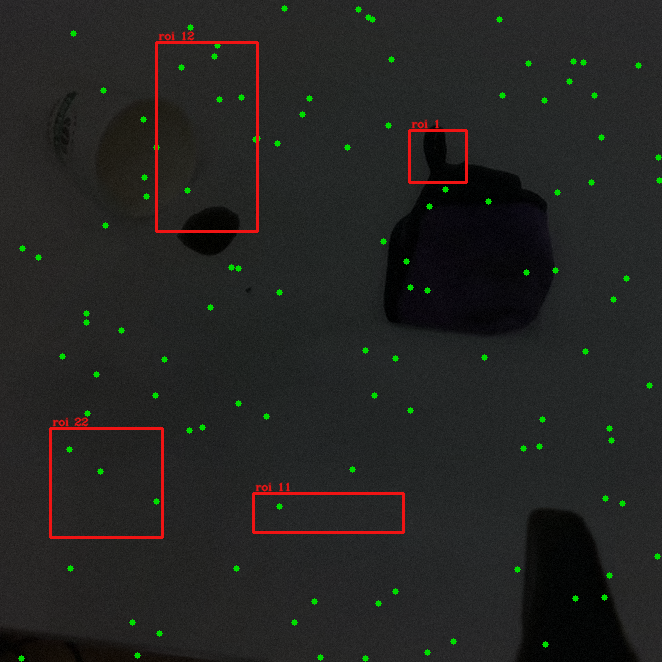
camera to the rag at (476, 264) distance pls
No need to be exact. 56 centimetres
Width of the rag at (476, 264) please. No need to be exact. 11 centimetres
